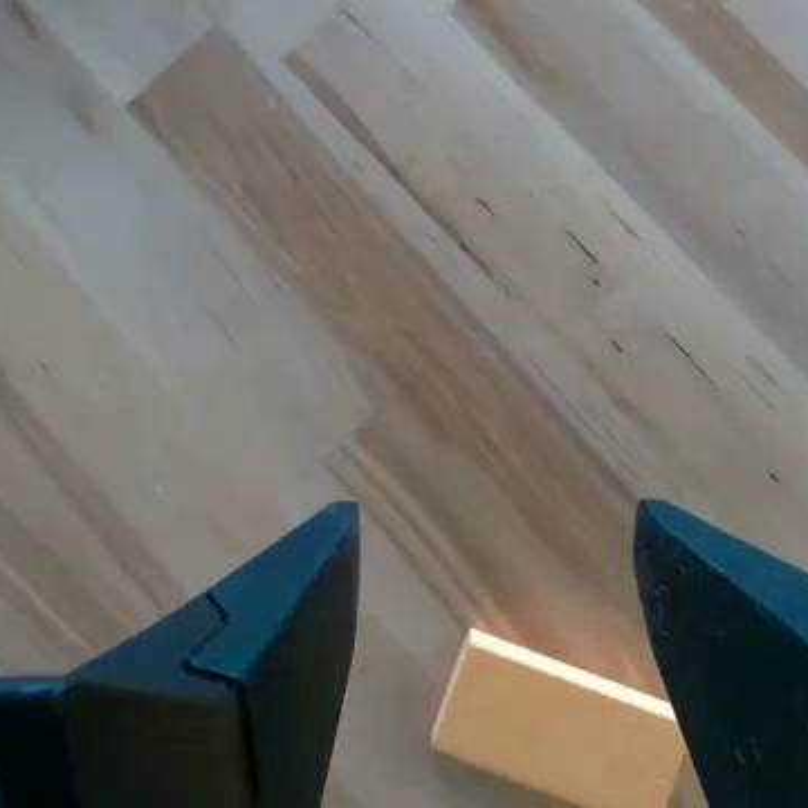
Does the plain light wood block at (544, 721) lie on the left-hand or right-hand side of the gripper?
right

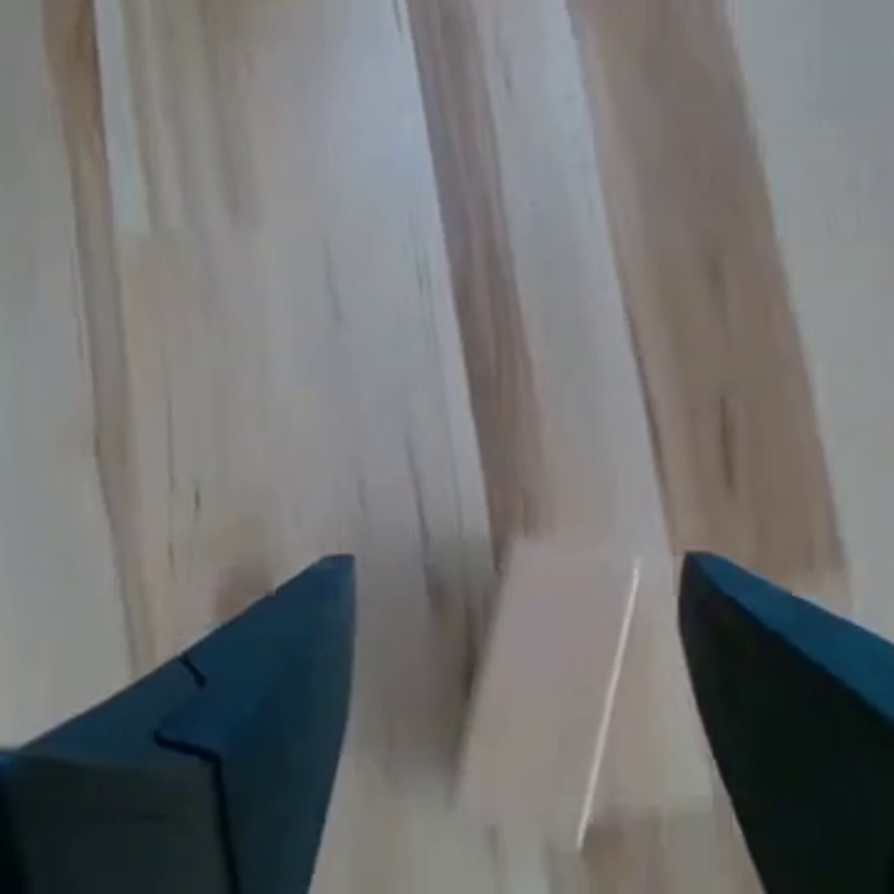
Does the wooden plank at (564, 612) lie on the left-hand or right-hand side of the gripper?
right

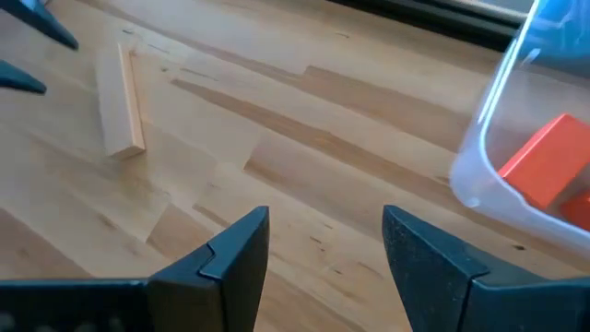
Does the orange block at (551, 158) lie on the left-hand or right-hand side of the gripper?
right

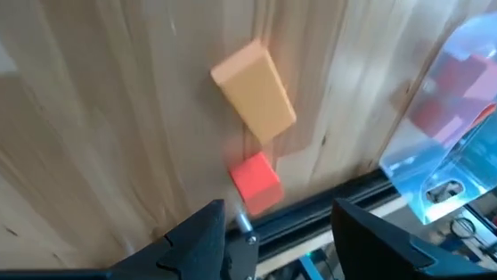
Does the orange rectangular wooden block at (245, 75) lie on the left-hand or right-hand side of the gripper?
left

